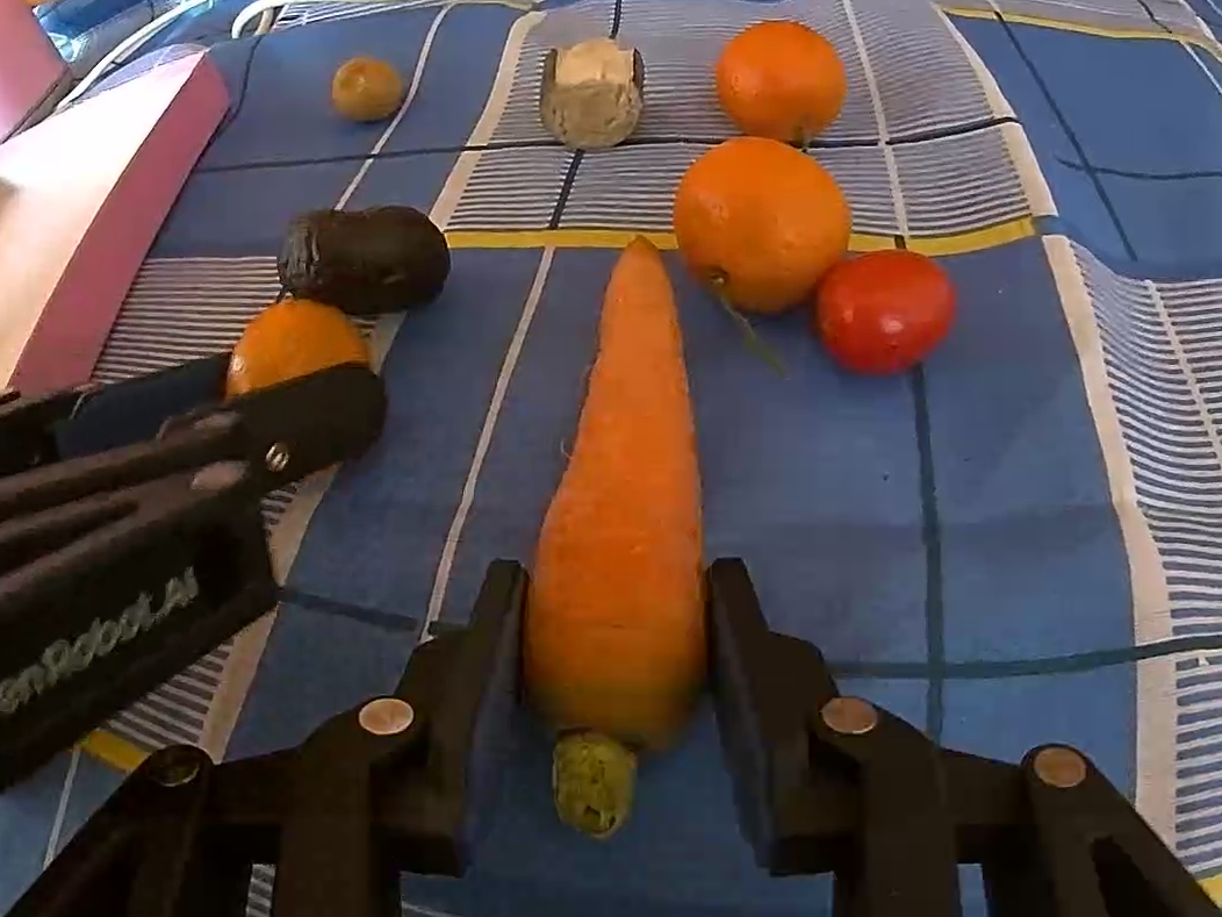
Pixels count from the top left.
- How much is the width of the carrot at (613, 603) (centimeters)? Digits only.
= 3
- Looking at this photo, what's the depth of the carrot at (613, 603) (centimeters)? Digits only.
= 10
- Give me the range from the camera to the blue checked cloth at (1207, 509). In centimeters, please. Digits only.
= 11
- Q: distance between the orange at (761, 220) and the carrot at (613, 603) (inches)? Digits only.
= 3
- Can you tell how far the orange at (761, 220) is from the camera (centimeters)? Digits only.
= 14
